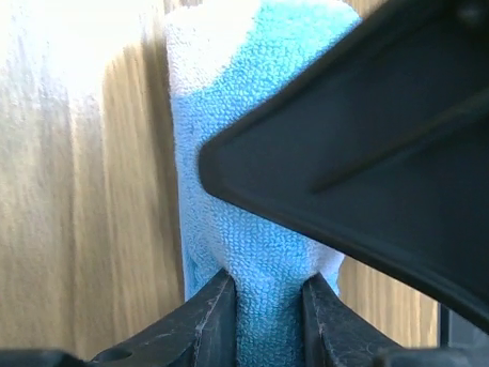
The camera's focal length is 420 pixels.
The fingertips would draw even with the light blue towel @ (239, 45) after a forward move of 0.8 in.
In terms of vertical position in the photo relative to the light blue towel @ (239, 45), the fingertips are further down.
